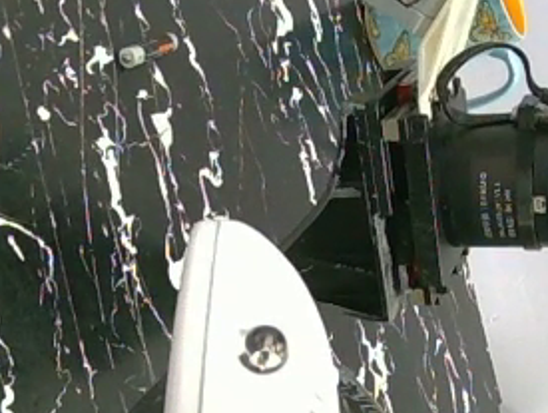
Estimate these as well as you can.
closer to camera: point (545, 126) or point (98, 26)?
Point (545, 126).
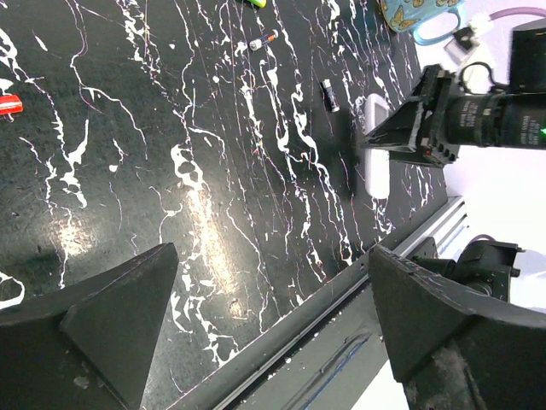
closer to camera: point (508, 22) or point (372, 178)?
Point (372, 178).
